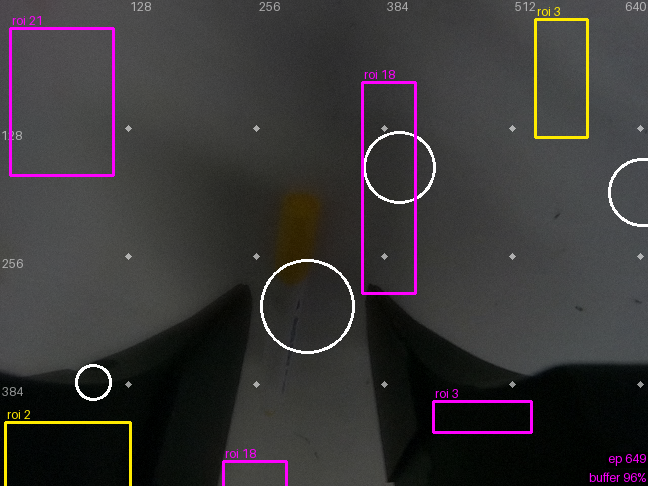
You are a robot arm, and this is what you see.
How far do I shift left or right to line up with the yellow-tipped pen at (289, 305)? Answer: left: 0.007 m
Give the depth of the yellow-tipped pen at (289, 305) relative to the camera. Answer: 0.155 m
